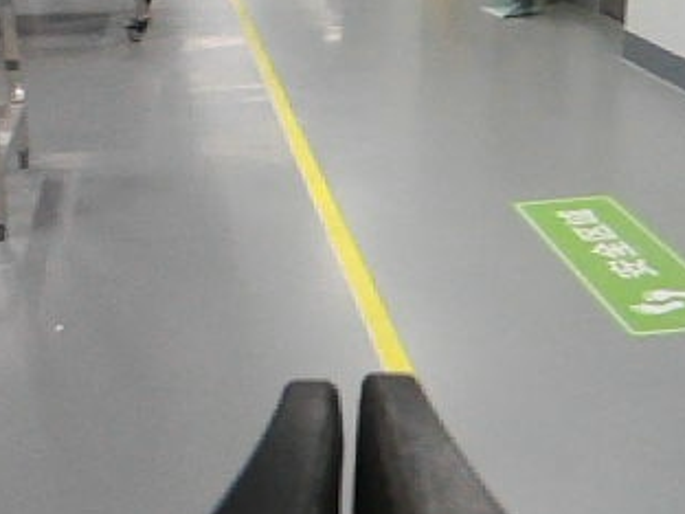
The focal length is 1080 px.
- distance camera pixel <591, 392>
Tell me briefly.
- Close to 198 centimeters.
- How far do you reckon pixel <148, 370> is from pixel <187, 504>? Tell me briefly.
- Estimated: 43 centimeters.
- depth of pixel <453, 225>
Tell me briefly.
- The camera is 272 centimeters from pixel <453, 225>.
- From pixel <260, 194>, how far is pixel <277, 159>? Tell me briefly.
- Around 31 centimeters.
- Report the point-to-point distance between pixel <453, 225> and pixel <591, 392>. Tell me briefly.
- ~83 centimeters
- Compare the depth of pixel <148, 370> and pixel <260, 194>; which is closer to the camera? Tell me briefly.
- Pretty sure it's pixel <148, 370>.
- From where the camera is, is pixel <277, 159> the more distant one compared to pixel <187, 504>? Yes or no?
- yes
